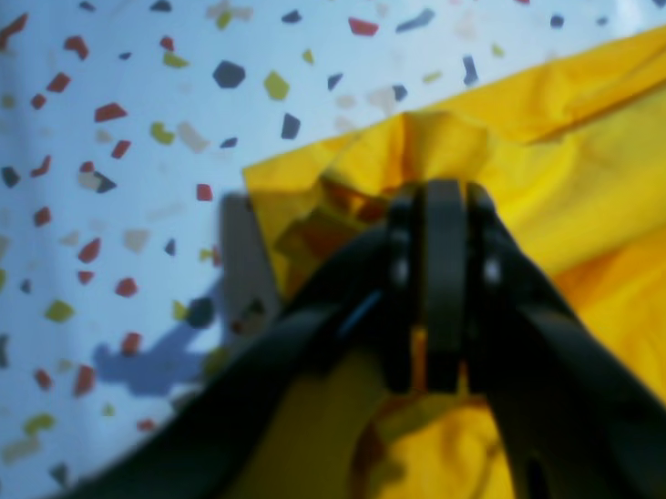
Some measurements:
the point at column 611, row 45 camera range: 8.1 inches.
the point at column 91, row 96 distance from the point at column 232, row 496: 9.7 inches.
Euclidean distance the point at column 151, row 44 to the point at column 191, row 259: 4.1 inches.
